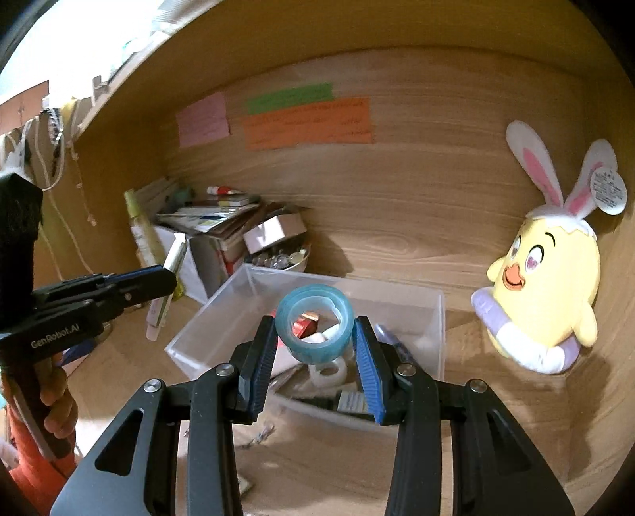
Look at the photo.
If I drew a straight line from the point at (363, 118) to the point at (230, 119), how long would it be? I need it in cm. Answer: 22.6
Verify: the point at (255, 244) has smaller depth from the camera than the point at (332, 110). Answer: nope
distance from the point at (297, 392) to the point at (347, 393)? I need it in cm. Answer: 7.1
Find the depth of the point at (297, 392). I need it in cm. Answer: 24.0
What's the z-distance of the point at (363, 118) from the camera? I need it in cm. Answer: 27.4
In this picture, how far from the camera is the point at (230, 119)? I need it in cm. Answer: 34.8
